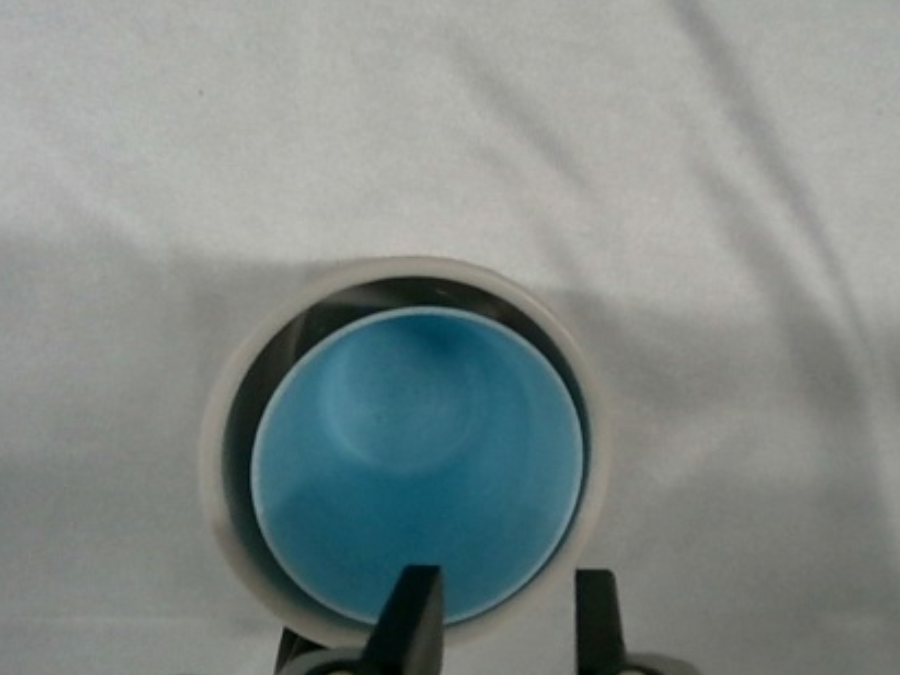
- Horizontally speaking, is the light-blue cup near 406,419 right of the tool tip?
- no
- Horizontally speaking, is the cloth near 844,97 right of the tool tip?
- yes
- How far forward is the light-blue cup near 406,419, measured from the fingertips along where the gripper points (centimetres)?
- 11.0 centimeters in the pointing direction.
- How far forward of the tool tip is the cloth near 844,97, along the tool axis (centimetres)?
- Looks like 15.0 centimeters.
- In the gripper frame, where vertically is the light-blue cup near 406,419 compared with the gripper's line of pointing (centimetres)?
- I'd say 2.1 centimeters up.
